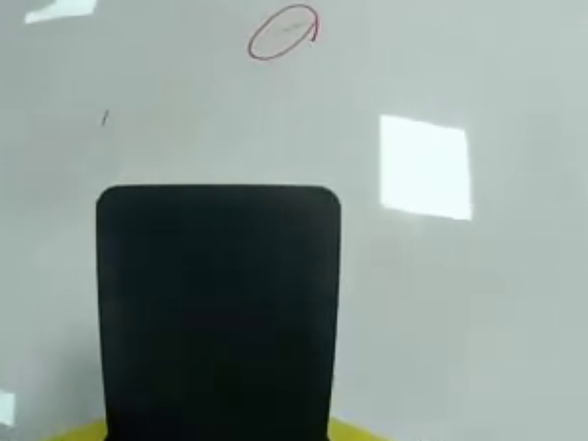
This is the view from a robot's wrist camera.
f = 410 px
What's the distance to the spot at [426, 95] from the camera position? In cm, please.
~24.4 centimeters
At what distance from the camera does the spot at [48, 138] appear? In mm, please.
~211 millimeters
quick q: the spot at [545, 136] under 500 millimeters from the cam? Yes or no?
yes
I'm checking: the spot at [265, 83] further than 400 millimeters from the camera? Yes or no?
no
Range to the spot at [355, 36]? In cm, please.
~24.9 centimeters
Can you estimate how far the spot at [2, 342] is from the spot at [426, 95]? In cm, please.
~29.2 centimeters
